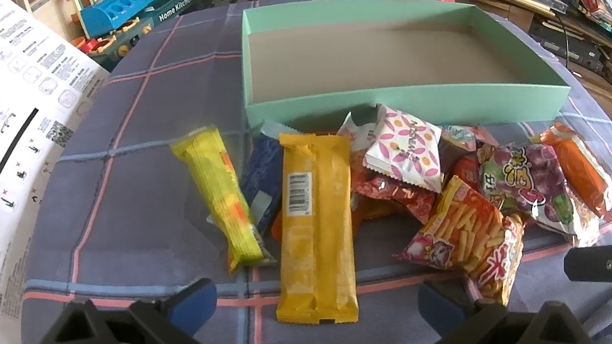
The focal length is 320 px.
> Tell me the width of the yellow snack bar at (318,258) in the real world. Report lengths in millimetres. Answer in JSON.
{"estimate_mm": 46}
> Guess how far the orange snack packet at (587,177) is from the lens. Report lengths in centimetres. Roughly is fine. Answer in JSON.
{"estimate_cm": 22}
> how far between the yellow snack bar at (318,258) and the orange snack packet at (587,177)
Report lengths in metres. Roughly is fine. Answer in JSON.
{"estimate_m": 0.27}
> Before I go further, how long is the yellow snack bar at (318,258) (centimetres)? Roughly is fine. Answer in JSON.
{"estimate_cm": 13}
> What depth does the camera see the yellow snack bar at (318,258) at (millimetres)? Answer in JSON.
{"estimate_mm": 202}
